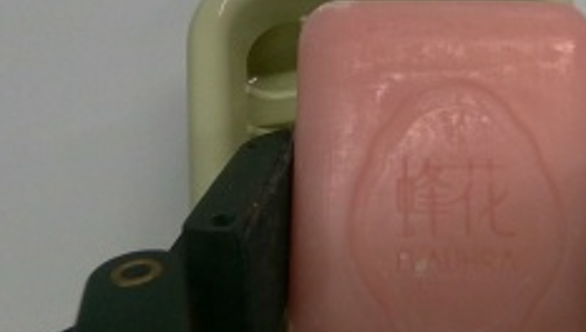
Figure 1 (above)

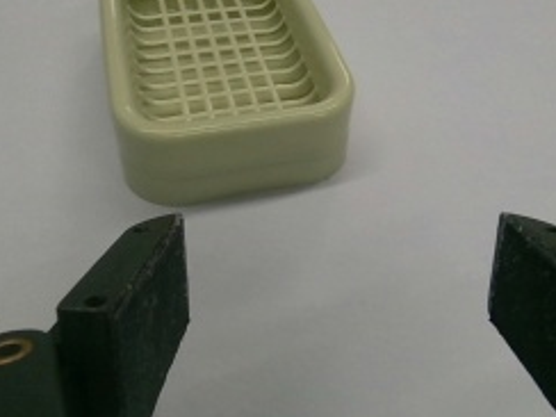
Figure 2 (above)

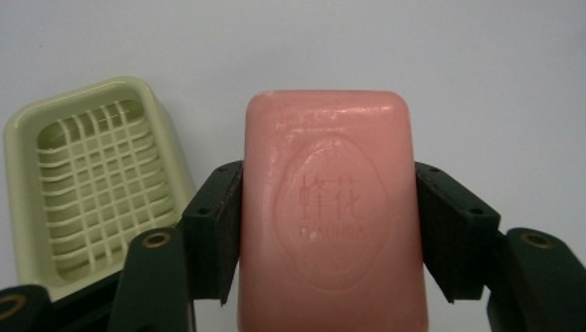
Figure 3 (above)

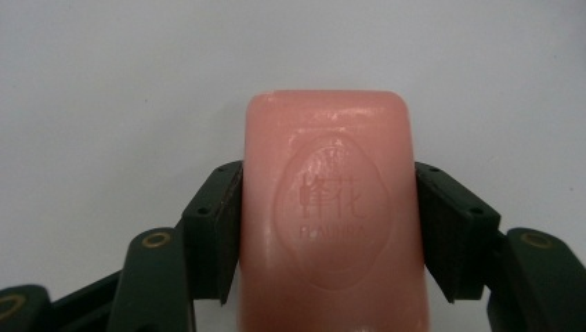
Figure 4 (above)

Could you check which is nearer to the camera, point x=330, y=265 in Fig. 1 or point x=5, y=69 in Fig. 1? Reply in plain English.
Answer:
From the camera's viewpoint, the closer of point x=330, y=265 in Fig. 1 and point x=5, y=69 in Fig. 1 is point x=330, y=265 in Fig. 1.
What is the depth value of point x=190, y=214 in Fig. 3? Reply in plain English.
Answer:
The distance between the camera and point x=190, y=214 in Fig. 3 comes out to 6.7 centimeters.
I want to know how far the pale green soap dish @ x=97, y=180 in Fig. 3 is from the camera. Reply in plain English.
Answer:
The pale green soap dish @ x=97, y=180 in Fig. 3 is at a depth of 17.8 centimeters.
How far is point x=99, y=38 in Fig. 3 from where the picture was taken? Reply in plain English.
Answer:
In camera coordinates, point x=99, y=38 in Fig. 3 has a depth of 24.2 centimeters.
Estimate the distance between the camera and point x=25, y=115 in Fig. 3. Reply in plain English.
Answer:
Point x=25, y=115 in Fig. 3 appears at a camera distance of 17.6 centimeters.
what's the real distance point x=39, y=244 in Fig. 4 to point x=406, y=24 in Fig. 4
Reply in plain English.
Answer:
The Euclidean distance from point x=39, y=244 in Fig. 4 to point x=406, y=24 in Fig. 4 measures 17.0 centimeters.
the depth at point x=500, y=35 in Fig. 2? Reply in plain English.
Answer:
Looking through the camera, point x=500, y=35 in Fig. 2 is about 25.6 centimeters away.
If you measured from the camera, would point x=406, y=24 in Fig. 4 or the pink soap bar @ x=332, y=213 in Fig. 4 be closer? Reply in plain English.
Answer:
Of the pink soap bar @ x=332, y=213 in Fig. 4 and point x=406, y=24 in Fig. 4, the one nearer the lens is the pink soap bar @ x=332, y=213 in Fig. 4.
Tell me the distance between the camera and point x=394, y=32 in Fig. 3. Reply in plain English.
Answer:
The distance between the camera and point x=394, y=32 in Fig. 3 comes out to 25.6 centimeters.
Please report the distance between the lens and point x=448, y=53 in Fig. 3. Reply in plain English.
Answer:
Point x=448, y=53 in Fig. 3 lies at roughly 25.0 centimeters from the camera.
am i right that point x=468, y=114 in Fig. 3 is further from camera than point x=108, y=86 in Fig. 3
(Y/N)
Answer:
Y
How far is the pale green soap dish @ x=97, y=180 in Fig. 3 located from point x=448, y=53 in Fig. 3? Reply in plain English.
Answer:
Measured in 3D, the distance from the pale green soap dish @ x=97, y=180 in Fig. 3 to point x=448, y=53 in Fig. 3 is 27.7 centimeters.
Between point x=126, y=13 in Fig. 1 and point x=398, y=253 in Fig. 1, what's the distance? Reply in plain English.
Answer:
The 3D distance between point x=126, y=13 in Fig. 1 and point x=398, y=253 in Fig. 1 comes to 11.6 centimeters.
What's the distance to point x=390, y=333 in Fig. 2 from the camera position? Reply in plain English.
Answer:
The depth of point x=390, y=333 in Fig. 2 is 15.3 centimeters.
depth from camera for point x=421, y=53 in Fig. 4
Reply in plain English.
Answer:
From the lens, point x=421, y=53 in Fig. 4 is about 12.9 centimeters away.
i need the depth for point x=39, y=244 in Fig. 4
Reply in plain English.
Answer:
The camera is separated from point x=39, y=244 in Fig. 4 by 10.8 centimeters.
